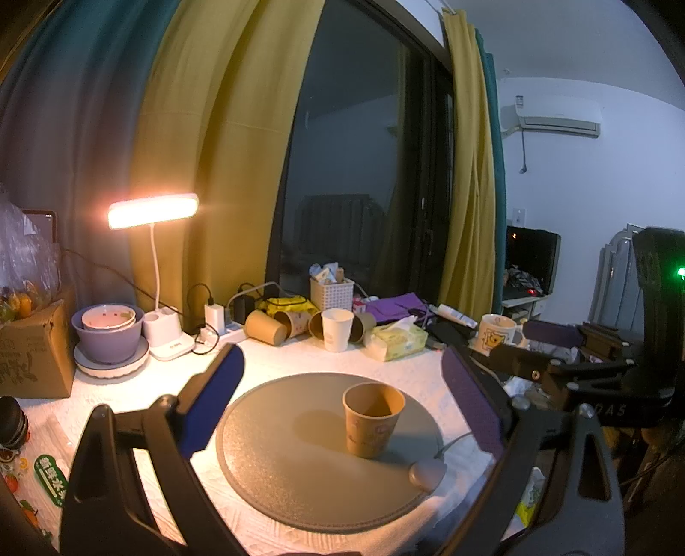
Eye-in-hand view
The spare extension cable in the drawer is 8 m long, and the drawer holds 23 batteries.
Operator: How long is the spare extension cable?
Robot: The spare extension cable is 8 m long.
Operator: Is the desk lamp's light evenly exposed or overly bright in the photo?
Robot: Overly bright, with a glowing head.
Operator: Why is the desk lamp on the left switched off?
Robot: It isn't; the lamp is on.
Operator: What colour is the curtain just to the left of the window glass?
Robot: The curtain just left of the window glass is yellow.
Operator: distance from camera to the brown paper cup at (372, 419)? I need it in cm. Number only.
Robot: 25.8
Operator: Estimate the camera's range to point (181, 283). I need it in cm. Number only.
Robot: 52.5
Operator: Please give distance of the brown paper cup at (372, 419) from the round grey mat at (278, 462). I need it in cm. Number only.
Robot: 13.8
